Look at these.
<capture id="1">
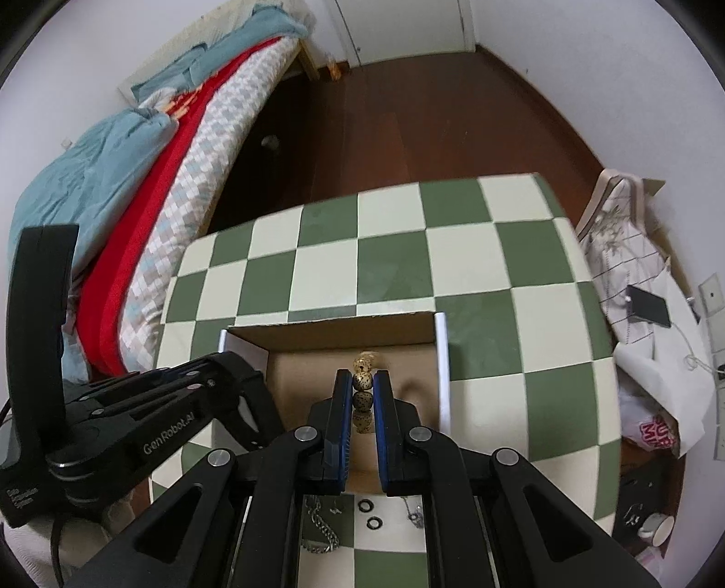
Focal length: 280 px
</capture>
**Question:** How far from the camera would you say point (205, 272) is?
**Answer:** Roughly 36.1 cm

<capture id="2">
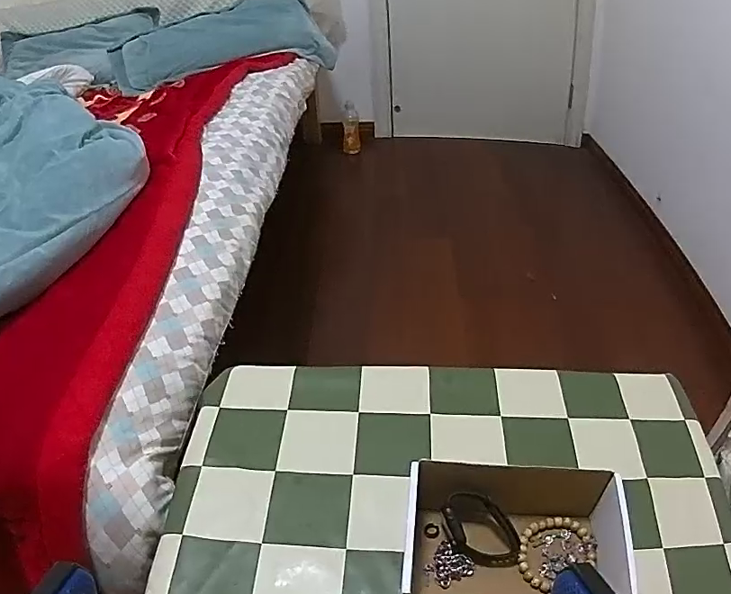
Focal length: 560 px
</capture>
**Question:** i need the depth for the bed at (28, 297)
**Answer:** Roughly 64.0 cm

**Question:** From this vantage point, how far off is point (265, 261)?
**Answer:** Roughly 160.6 cm

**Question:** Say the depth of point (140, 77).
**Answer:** Roughly 167.4 cm

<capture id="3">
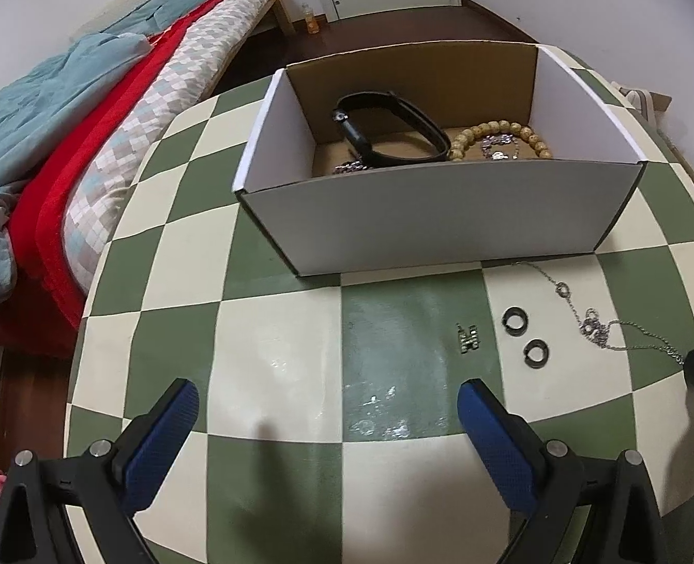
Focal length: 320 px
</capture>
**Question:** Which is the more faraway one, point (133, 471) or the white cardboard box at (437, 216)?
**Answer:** The white cardboard box at (437, 216)

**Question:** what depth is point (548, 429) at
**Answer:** Roughly 11.1 cm

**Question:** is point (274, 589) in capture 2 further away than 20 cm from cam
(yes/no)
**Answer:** Yes

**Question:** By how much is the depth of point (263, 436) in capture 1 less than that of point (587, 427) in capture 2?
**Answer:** 38.3 cm

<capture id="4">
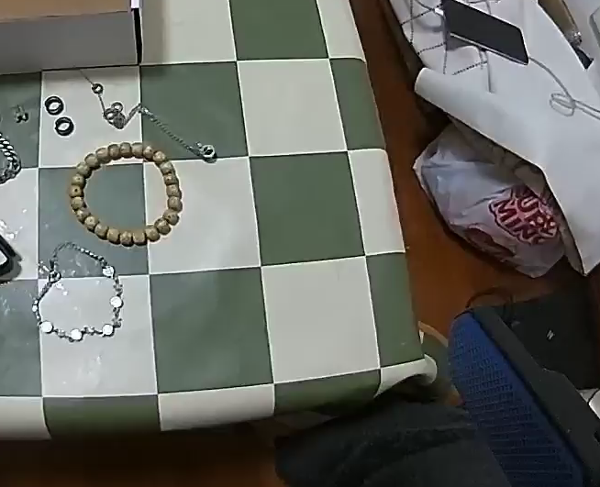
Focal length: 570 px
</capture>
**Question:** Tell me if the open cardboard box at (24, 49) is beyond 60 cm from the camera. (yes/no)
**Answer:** No

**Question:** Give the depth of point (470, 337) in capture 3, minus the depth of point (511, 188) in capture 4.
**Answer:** -62.5 cm

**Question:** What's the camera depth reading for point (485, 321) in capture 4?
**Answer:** Roughly 10.7 cm

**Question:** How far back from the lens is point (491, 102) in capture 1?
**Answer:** Roughly 103.3 cm

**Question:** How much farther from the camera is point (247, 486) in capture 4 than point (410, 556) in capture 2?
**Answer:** 40.3 cm

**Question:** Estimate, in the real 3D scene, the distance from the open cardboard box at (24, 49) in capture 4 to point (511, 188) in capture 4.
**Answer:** Roughly 65.1 cm

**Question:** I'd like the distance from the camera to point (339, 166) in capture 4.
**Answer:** Roughly 41.4 cm

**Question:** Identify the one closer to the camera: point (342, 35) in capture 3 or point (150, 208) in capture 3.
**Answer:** Point (150, 208) in capture 3

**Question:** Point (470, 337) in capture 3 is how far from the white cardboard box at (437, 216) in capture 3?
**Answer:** Roughly 5.8 cm

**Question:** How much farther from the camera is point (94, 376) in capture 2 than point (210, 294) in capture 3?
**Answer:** 36.1 cm

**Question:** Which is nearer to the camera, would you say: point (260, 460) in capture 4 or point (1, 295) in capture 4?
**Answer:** Point (1, 295) in capture 4

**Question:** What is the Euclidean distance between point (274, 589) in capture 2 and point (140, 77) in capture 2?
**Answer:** Roughly 175.8 cm

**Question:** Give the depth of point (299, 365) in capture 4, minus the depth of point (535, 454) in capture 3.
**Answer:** 31.2 cm

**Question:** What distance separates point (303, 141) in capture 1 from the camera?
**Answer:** Roughly 121.0 cm

